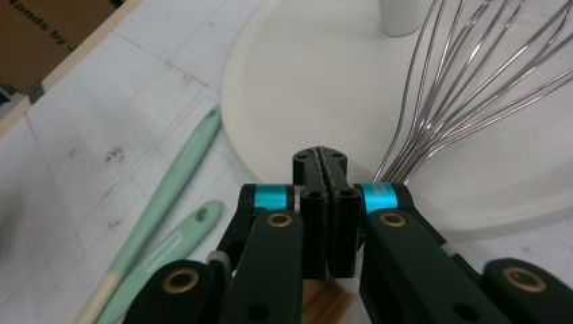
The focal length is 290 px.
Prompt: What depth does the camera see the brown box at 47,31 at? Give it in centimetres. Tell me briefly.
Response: The depth of the brown box at 47,31 is 135.9 centimetres.

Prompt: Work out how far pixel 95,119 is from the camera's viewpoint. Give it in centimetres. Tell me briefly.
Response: Pixel 95,119 sits 23.8 centimetres from the camera.

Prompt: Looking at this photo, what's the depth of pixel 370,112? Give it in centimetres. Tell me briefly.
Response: Pixel 370,112 appears at a camera distance of 12.8 centimetres.

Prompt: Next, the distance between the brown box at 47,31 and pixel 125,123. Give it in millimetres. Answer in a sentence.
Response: In the real scene, the brown box at 47,31 and pixel 125,123 are separated by 1618 millimetres, point to point.

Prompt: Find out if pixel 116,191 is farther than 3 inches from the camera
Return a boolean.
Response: true

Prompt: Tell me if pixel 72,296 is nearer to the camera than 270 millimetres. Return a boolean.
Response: true

